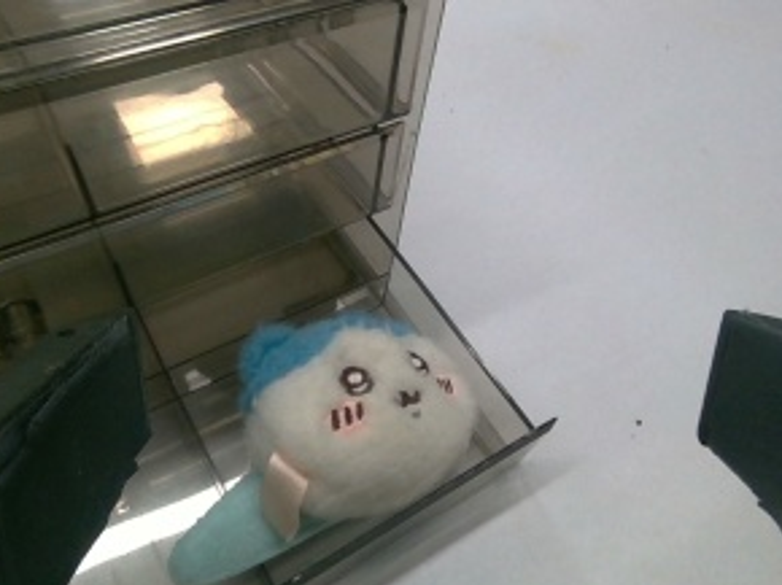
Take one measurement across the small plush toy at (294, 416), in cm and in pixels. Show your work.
True span ≈ 5.0 cm
Edge pixels: (260, 329), (334, 517)
Span in pixels = sqrt((334 - 260)^2 + (517 - 329)^2) = 202 px
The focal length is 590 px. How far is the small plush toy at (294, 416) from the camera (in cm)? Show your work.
Distance from the camera = focal length * true span / span in pixels = 590 * 5.0 / 202 = 14.6 cm
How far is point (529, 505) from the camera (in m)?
0.163
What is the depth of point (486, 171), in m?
0.246
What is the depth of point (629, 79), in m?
0.298
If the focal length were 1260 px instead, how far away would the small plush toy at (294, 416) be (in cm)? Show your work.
Distance from the camera = focal length * true span / span in pixels = 1260 * 5.0 / 202 = 31.2 cm
